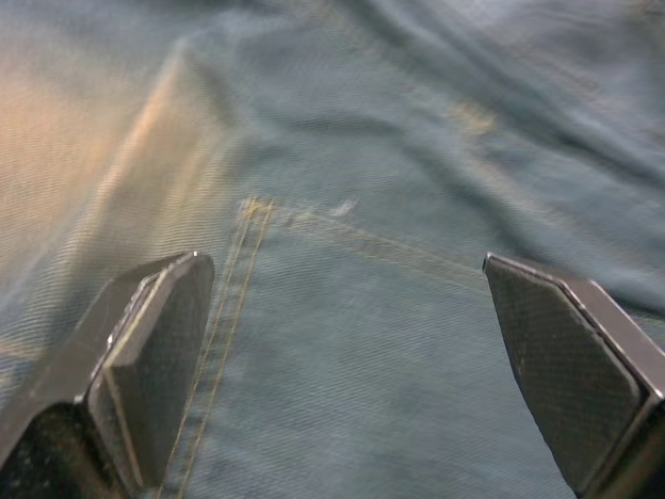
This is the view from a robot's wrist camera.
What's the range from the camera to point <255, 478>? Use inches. Around 5.1in.
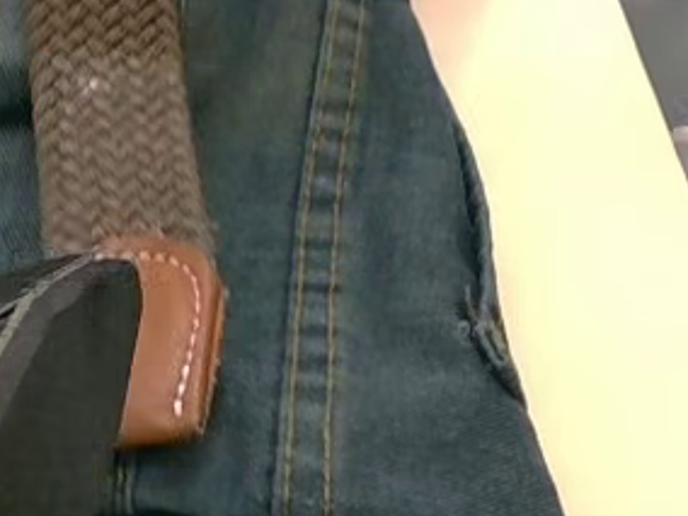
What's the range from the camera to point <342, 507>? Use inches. Around 7.2in.
